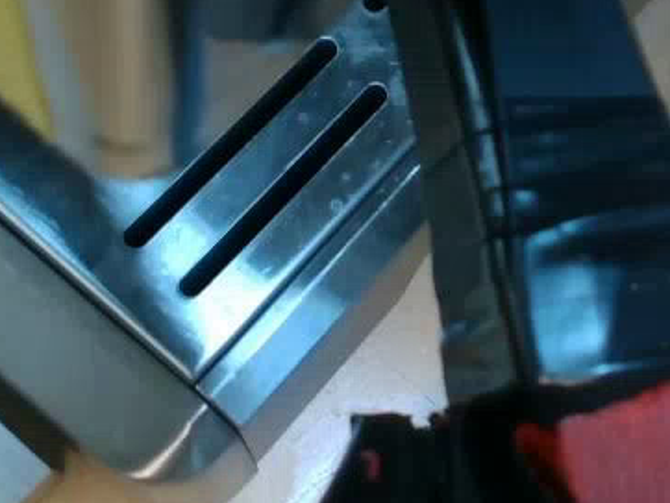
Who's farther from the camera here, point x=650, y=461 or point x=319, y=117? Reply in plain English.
Point x=319, y=117, it's more distant.
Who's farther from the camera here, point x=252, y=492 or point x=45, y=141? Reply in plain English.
Point x=252, y=492, it's more distant.
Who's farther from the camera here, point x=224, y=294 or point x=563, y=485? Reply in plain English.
Point x=224, y=294, it's more distant.
